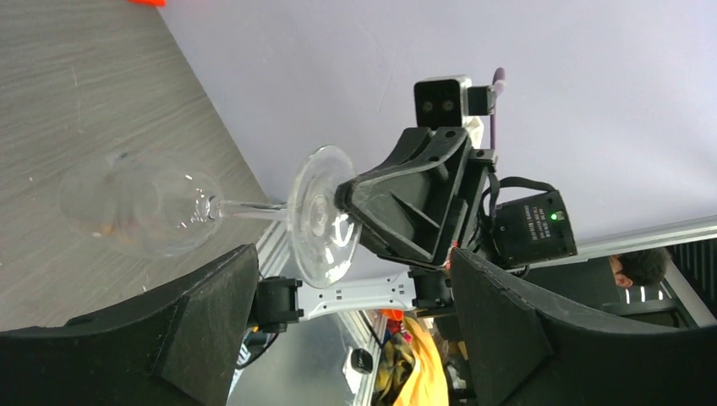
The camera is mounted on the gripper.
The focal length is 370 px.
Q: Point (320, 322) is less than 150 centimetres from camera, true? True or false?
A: true
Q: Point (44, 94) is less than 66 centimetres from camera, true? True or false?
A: true
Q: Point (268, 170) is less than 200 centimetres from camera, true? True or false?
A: true
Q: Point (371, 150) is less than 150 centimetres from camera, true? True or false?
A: true
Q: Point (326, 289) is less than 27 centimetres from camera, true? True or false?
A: false
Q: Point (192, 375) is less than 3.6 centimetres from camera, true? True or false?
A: false
